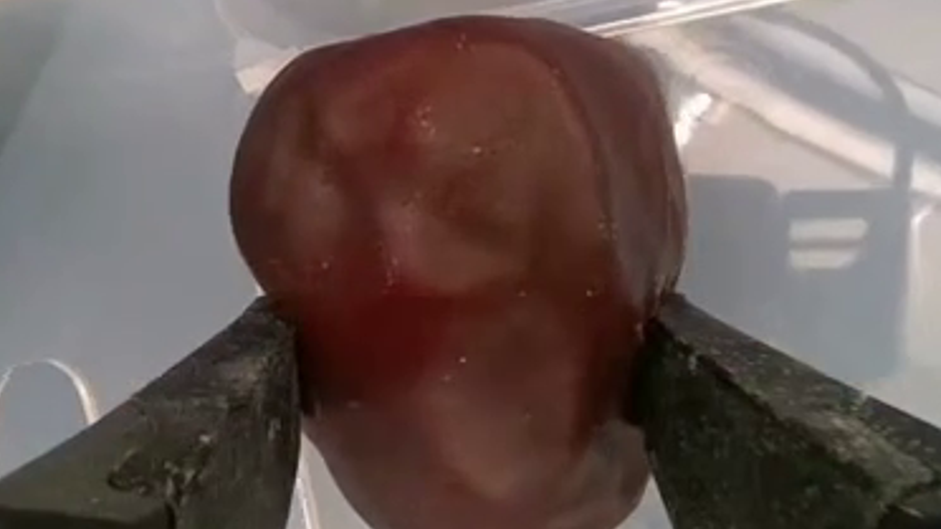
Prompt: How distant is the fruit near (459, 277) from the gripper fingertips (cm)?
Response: roughly 3cm

